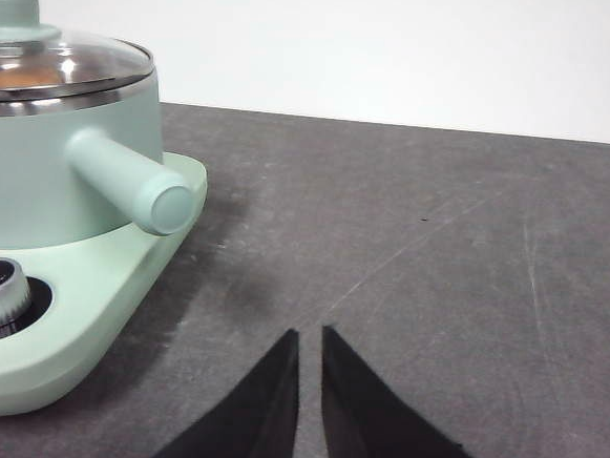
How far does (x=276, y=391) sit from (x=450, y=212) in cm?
41.7

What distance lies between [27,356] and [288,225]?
0.257 metres

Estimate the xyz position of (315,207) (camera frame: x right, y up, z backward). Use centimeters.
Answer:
(1.0, 2.1, -46.9)

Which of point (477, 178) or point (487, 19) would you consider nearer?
point (477, 178)

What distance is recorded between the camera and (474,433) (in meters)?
0.254

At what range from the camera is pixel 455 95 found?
0.673m

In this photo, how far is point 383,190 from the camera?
510 millimetres

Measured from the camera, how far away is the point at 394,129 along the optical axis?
0.692m

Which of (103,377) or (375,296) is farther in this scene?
(375,296)

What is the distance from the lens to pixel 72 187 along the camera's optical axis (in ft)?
0.895

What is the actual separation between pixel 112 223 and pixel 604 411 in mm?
314

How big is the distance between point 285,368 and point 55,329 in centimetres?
17.4

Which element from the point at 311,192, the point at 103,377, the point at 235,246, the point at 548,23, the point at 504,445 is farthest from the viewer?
the point at 548,23

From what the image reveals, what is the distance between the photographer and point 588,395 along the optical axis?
0.280 m

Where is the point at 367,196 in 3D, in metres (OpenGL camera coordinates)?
(0.066, 0.034, -0.496)

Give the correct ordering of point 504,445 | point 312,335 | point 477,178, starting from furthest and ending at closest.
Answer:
1. point 477,178
2. point 312,335
3. point 504,445

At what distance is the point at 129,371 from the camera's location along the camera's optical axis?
0.278 meters

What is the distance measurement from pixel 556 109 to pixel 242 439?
71.8cm

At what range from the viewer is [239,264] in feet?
1.242

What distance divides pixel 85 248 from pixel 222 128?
1.315 feet

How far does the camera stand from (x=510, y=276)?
0.382 m

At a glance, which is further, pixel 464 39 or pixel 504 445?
pixel 464 39

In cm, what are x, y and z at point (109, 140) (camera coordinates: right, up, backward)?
(-10.9, 5.0, -26.6)
